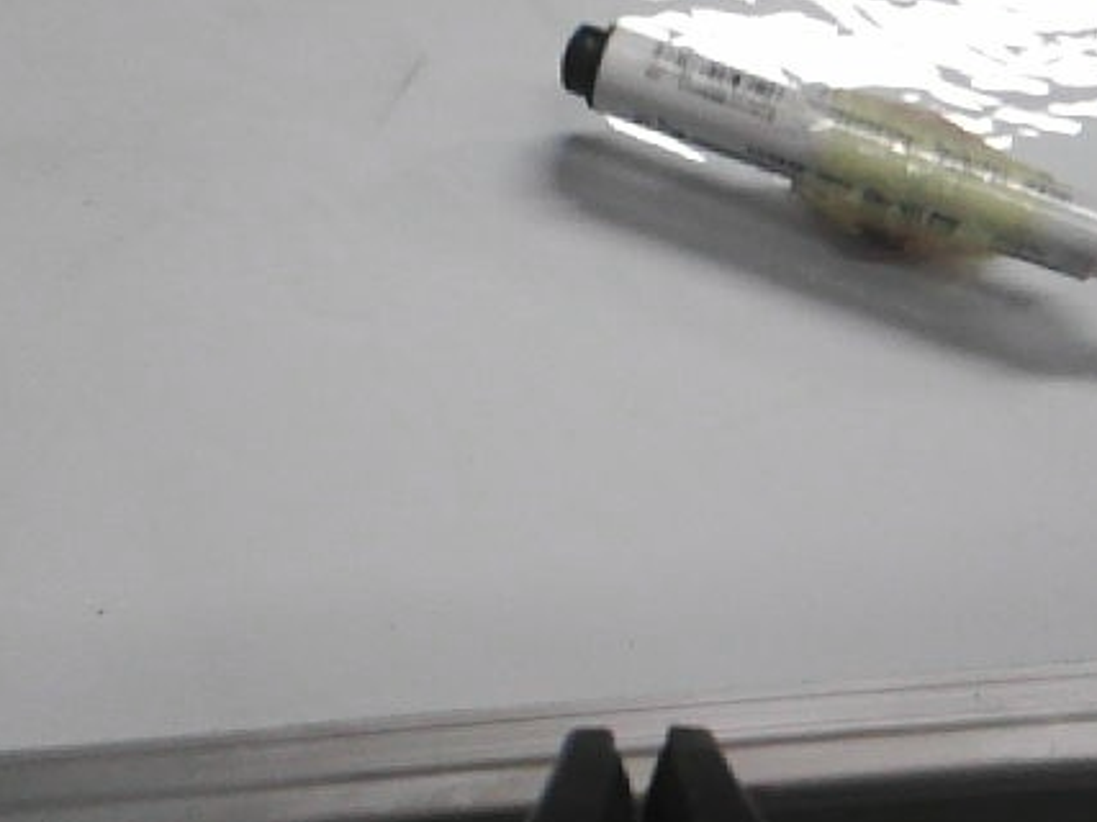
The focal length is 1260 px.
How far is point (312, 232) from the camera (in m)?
0.25
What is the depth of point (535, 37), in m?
0.26
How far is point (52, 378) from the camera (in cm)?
24.4
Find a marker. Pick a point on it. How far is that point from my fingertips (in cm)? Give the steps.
Where the fingertips would meet: pixel (634, 820), depth ≈ 11.6 cm
Marker: pixel (897, 175), depth ≈ 23.3 cm
Ahead = object depth - fingertip depth = 23.3 - 11.6 = 11.7 cm
Right of the fingertips ≈ 4.8 cm
Down from the fingertips ≈ -8.5 cm
Distance = √(ahead² + right² + down²) = √(11.7² + 4.8² + (-8.5)²) = 15.2 cm
